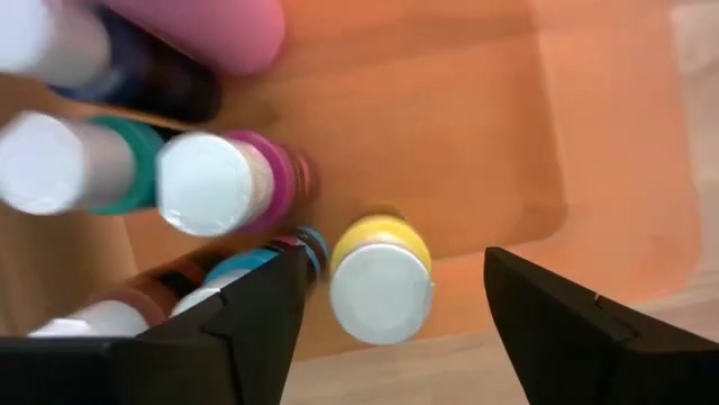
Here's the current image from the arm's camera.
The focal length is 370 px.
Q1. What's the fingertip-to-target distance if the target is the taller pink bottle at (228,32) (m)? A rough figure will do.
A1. Approximately 0.11m.

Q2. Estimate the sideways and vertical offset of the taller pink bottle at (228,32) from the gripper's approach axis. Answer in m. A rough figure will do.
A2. It's 0.06m left and 0.07m up.

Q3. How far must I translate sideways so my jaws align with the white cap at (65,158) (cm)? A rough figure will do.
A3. For the white cap at (65,158): 9cm left.

